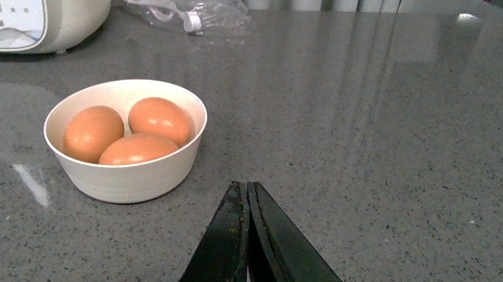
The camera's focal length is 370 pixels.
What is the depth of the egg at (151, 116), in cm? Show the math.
Real size ~ 5.3 cm
Endpoints: (129, 110), (191, 128)
Size in the image = sqrt((191 - 129)**2 + (128 - 110)**2) = 65 px
Depth = focal length * real size / size in the image = 370 * 5.3 / 65 = 30.2 cm
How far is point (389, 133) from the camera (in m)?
0.348
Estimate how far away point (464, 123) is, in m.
0.365
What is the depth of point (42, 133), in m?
0.338
